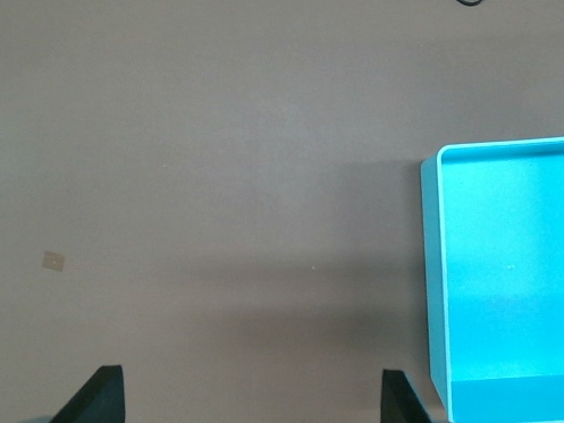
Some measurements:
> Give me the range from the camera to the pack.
Not visible.
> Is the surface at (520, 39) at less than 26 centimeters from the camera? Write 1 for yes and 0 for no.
0
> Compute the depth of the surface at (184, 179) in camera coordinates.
58.3 centimeters.
